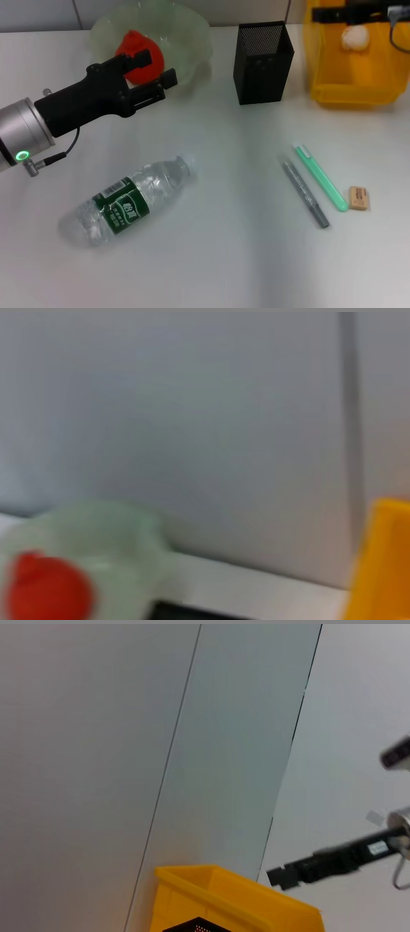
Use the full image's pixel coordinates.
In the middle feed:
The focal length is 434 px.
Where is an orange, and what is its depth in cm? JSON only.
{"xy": [45, 591], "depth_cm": 40.2}
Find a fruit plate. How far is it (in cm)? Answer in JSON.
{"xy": [111, 530], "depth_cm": 48.1}
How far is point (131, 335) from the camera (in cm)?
35.8
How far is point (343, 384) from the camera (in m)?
0.298
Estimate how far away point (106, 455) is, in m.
0.456
